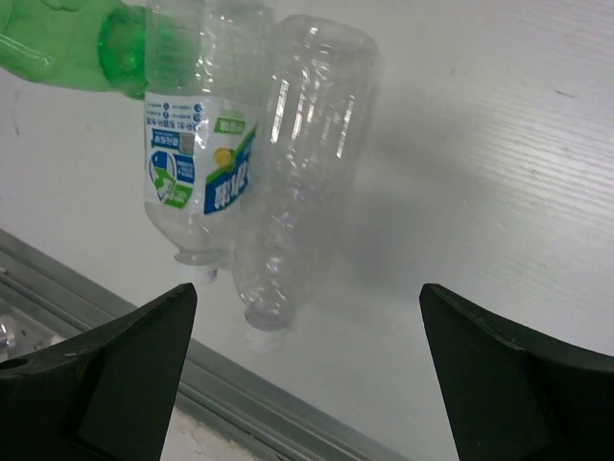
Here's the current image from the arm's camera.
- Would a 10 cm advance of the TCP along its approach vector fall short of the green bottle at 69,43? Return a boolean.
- true
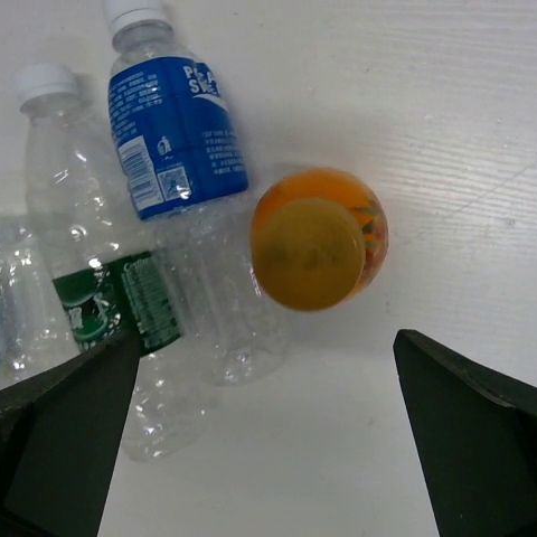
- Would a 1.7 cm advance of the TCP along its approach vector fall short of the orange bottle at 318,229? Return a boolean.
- true
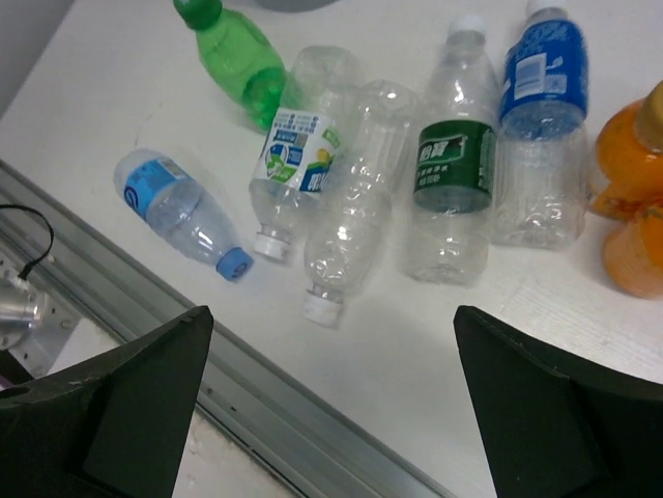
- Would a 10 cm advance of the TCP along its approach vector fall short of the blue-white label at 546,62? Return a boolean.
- true
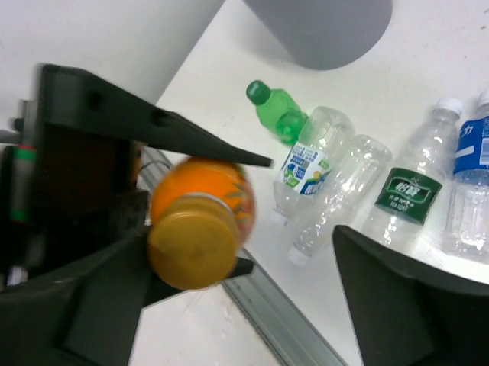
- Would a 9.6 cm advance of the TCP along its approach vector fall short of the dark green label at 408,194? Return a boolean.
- true
